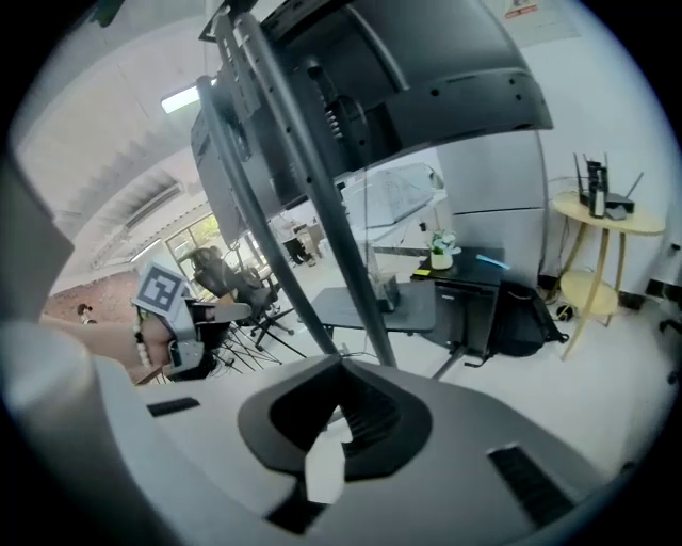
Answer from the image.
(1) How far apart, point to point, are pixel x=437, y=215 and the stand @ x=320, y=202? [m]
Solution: 1.605
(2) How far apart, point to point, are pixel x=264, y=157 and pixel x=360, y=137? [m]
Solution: 0.259
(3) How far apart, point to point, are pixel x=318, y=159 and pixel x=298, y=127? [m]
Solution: 0.063
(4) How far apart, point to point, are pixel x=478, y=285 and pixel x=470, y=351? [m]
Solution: 0.456
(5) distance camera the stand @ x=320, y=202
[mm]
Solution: 253
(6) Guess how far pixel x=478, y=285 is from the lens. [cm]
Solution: 55.1
